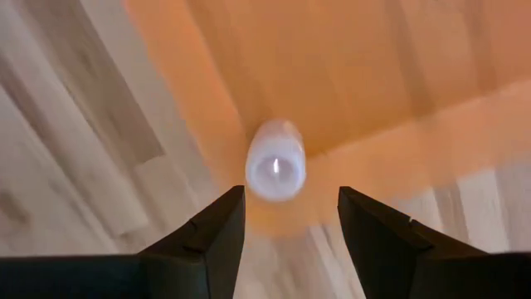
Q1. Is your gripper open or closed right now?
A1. Your gripper is open, with a gap between its two black fingers.

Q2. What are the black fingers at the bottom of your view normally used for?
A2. Grasping and holding objects

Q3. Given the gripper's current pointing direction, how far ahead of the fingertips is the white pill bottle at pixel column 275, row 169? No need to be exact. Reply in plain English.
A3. Approx. 32 mm.

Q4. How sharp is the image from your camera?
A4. Quite blurry

